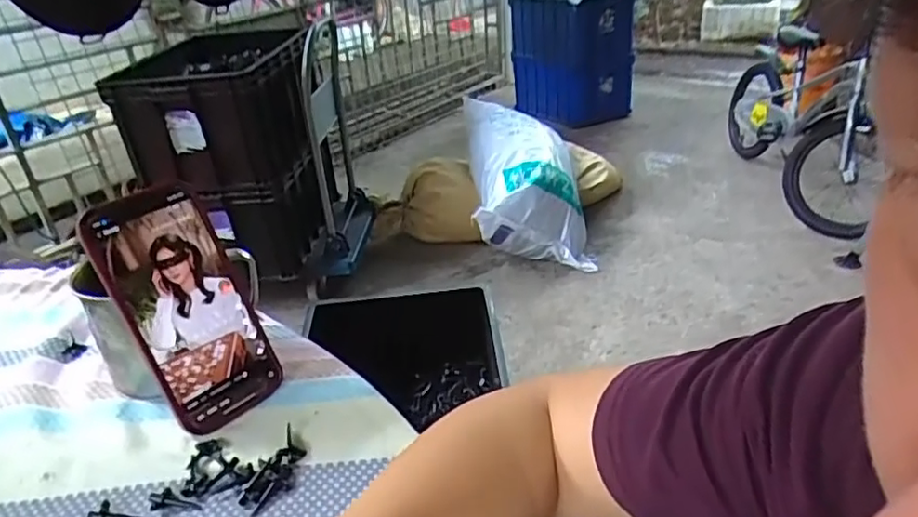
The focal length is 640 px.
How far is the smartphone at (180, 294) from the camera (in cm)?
42.1
